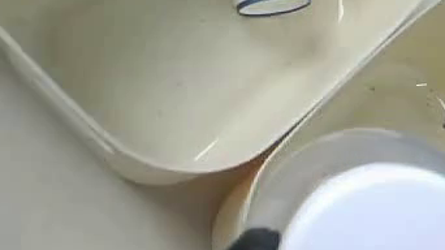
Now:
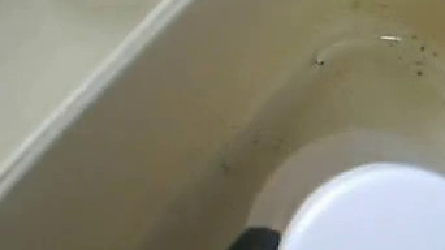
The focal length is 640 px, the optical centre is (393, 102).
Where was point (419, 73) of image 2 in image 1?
[428, 104]
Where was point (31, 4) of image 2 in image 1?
[233, 29]
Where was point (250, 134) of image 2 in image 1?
[334, 121]
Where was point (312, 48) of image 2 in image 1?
[373, 80]
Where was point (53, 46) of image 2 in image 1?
[241, 54]
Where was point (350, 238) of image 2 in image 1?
moved
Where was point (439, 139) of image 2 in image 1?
[433, 144]
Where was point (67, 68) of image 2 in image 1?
[246, 67]
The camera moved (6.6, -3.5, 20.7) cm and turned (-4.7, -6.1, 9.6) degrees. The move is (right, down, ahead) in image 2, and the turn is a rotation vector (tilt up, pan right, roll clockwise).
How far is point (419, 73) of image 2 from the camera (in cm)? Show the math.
Match in image 1: (428, 104)
Lens distortion: small
Without the rotation = (428, 104) rotated by (4.7, 6.1, -9.6) degrees = (492, 40)
Shift in x = 492 − 419 = 73 px
Pixels from centre = 492 − 393 = 99 px
Depth = (focal length × move right − pixels from centre × move ahead) ÷ shift = (640 × 6.6 − 99 × 20.7) ÷ 73 = (4224 − 2049.3) ÷ 73 = 2174.7 ÷ 73 = 29.8 cm
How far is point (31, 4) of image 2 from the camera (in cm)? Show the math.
Match in image 1: (233, 29)
Lens distortion: too large to triangulate
Estimated depth ≈ 25.1 cm
